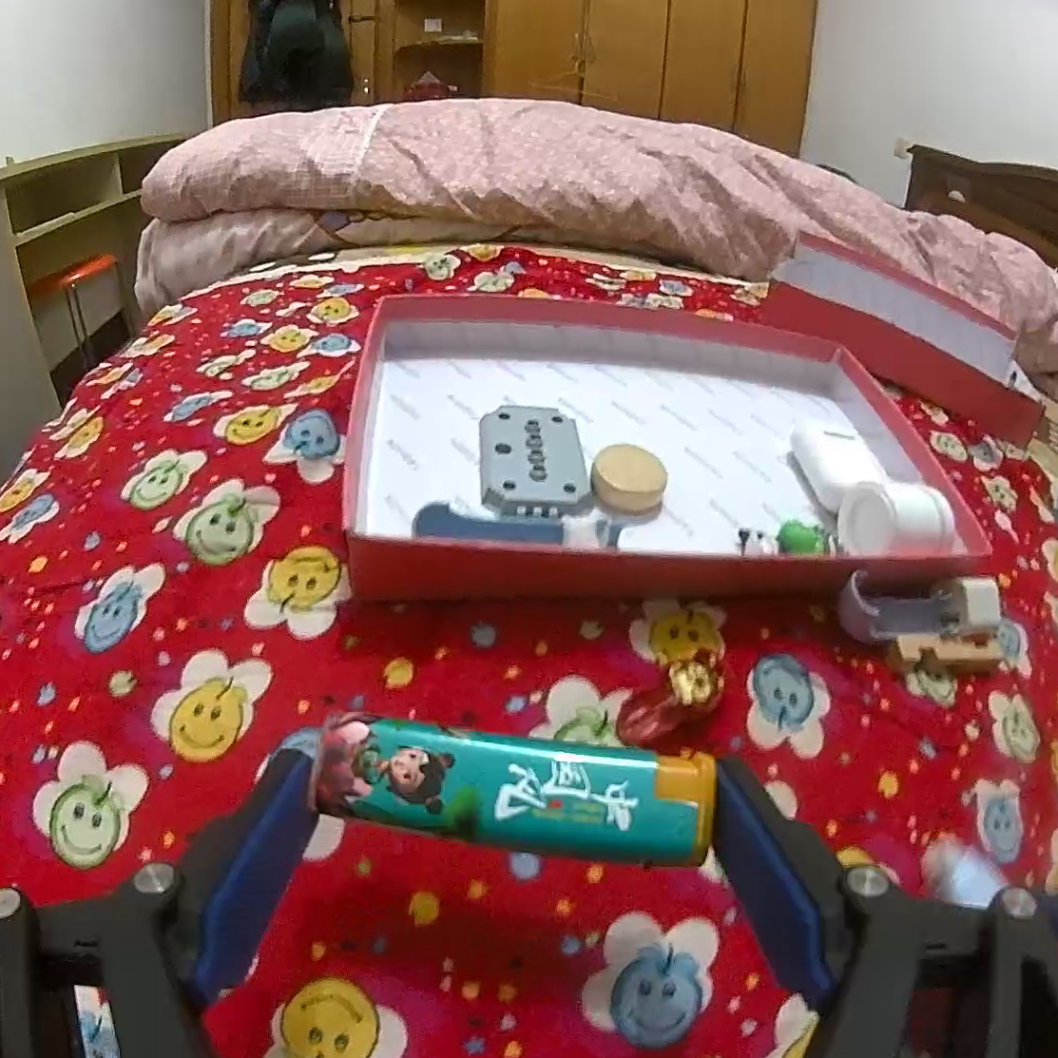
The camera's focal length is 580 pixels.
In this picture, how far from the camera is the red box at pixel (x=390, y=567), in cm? 17.4 cm.
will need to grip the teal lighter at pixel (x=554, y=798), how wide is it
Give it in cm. 2.1 cm.
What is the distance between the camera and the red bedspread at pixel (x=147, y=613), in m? 0.176 m.
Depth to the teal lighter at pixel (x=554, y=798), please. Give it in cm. 10.3 cm.
